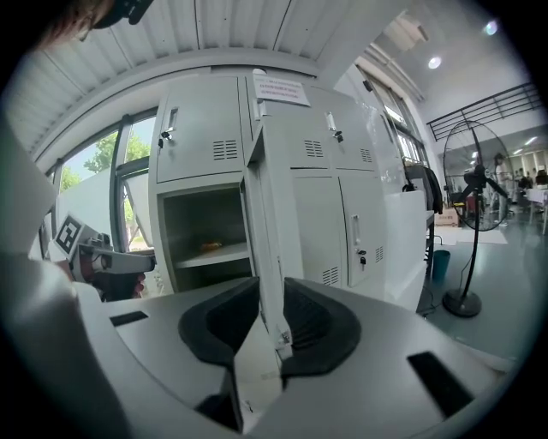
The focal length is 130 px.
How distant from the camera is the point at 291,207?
129 mm

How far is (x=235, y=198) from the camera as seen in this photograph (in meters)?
0.72

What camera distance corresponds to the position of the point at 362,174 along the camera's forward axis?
0.47 m

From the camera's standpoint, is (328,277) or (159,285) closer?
(328,277)

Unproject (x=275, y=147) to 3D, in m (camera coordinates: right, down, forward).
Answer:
(0.003, -0.068, 0.119)

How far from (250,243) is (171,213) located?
284 mm

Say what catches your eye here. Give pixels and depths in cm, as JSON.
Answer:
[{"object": "door", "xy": [265, 189], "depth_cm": 19.8}]

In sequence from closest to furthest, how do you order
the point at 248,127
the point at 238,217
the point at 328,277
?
the point at 248,127, the point at 328,277, the point at 238,217

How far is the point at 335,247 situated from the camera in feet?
1.37

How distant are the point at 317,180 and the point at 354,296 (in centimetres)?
39.4

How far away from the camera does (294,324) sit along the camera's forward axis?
0.09 m

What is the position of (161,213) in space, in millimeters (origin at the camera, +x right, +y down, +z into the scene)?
(-317, -7, 303)

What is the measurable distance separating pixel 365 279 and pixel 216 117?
0.83m

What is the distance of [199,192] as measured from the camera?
34.4cm

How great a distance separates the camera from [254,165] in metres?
0.21

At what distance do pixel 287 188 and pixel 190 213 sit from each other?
1.964ft

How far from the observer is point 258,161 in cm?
20.2

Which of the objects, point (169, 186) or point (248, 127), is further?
point (248, 127)
